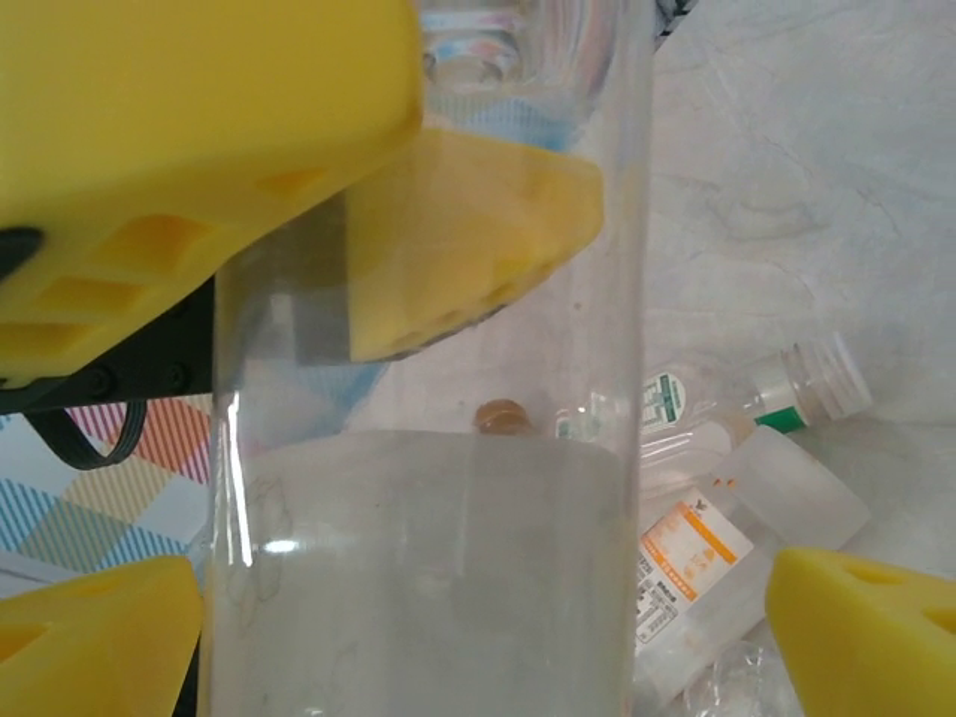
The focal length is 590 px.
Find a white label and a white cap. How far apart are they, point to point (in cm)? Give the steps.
White label: pixel (692, 545), depth: about 25.0 cm
White cap: pixel (798, 499), depth: about 23.5 cm
Gap across the image: about 4.4 cm
Depth gap = 25.0 - 23.5 = 1.5 cm
Distance = sqrt(gap across the image^2 + depth gap^2) = sqrt(4.4^2 + 1.5^2) = 4.6 cm
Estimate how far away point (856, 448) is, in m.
0.28
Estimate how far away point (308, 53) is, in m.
0.05
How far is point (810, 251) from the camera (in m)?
0.36
